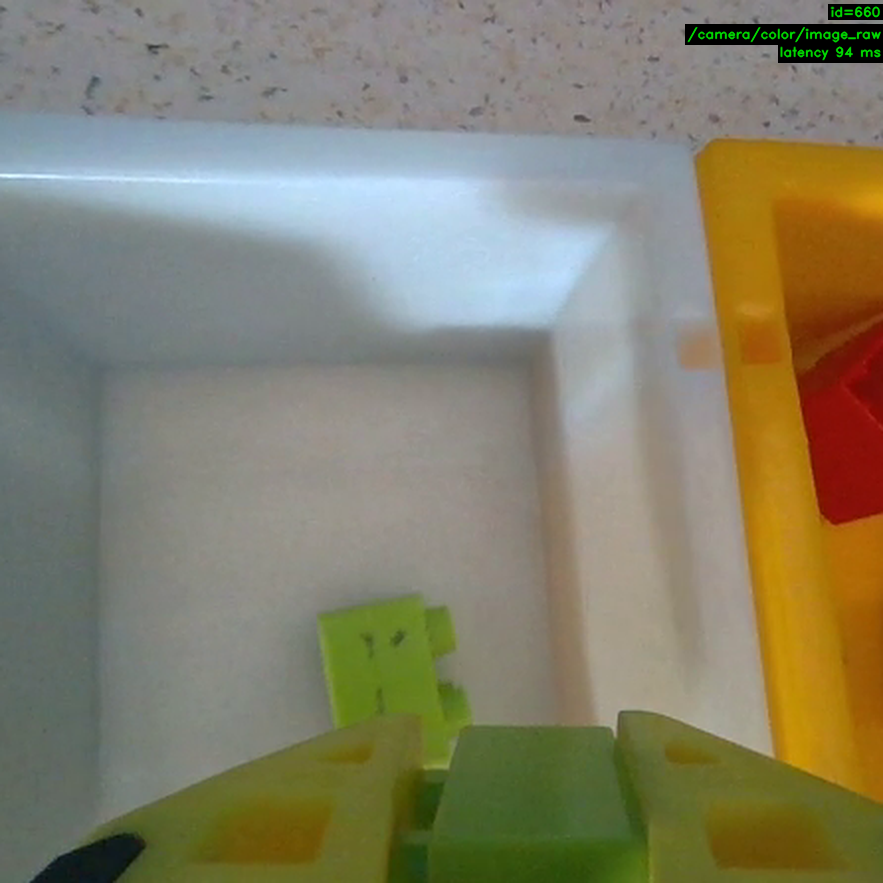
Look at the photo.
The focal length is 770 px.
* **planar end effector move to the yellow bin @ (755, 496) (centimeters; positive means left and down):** -3, -2
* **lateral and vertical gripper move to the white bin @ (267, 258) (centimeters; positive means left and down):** +4, -5
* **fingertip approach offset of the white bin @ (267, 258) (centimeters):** 6
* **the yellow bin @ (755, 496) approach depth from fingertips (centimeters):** 3
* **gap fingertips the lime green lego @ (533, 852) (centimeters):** 3
